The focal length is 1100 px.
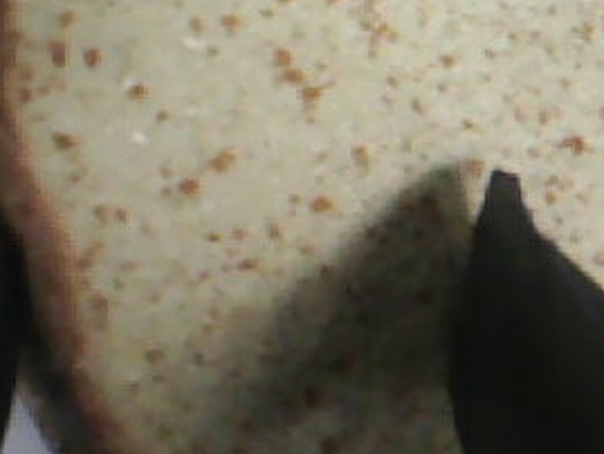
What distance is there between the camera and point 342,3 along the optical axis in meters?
0.126

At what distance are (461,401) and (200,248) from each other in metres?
0.033

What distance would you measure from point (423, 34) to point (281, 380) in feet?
0.143

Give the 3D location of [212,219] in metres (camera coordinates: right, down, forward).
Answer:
(-0.010, -0.001, 0.118)

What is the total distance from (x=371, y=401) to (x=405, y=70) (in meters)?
0.037

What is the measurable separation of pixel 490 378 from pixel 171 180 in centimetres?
3.8

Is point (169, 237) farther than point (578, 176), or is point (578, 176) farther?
point (578, 176)

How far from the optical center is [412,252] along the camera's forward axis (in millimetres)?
128

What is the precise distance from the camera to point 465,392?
0.403 ft

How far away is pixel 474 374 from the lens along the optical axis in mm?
120

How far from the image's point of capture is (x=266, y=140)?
0.396ft

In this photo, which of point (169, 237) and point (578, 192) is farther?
point (578, 192)

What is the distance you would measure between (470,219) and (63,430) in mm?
51

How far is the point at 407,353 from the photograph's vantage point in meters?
0.127

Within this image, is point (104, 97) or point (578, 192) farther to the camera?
point (578, 192)

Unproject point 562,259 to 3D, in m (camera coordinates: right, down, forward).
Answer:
(0.025, 0.003, 0.107)

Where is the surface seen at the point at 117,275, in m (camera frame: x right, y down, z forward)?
(-0.019, 0.005, 0.114)

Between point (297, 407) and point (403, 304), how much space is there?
1.7 centimetres

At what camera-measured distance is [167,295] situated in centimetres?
11.6

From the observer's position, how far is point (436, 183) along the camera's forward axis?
5.11 inches

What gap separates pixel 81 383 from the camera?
0.374 feet
